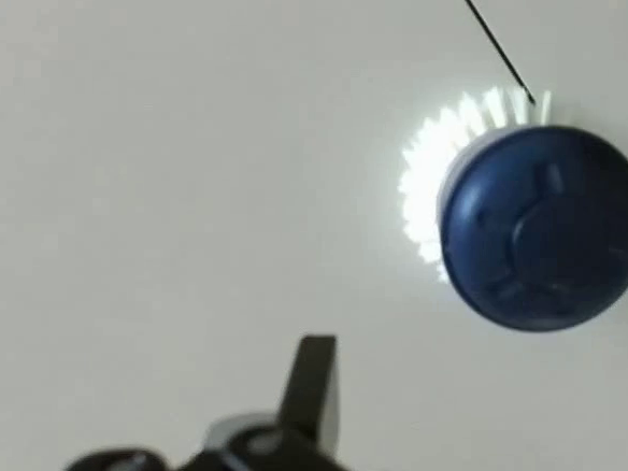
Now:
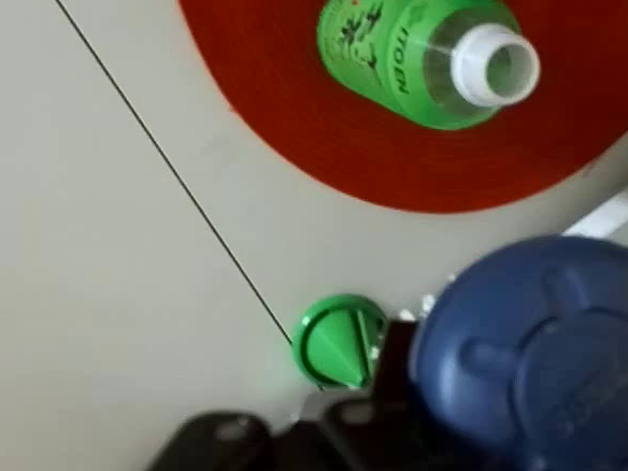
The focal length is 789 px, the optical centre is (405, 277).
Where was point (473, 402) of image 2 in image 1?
moved
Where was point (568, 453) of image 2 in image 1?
moved
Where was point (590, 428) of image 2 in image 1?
moved
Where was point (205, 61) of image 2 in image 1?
out of view
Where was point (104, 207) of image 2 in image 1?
hidden
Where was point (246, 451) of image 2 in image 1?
on the gripper
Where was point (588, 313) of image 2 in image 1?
moved
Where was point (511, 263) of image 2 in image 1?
moved
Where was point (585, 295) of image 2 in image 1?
moved
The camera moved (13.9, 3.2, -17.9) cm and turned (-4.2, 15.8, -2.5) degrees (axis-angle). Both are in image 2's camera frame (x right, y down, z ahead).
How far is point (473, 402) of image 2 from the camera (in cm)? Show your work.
Same point in image 1: it moved, so can't triangulate
Estimated depth ≈ 12.8 cm
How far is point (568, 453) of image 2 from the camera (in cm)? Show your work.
Same point in image 1: it moved, so can't triangulate
Estimated depth ≈ 12.6 cm
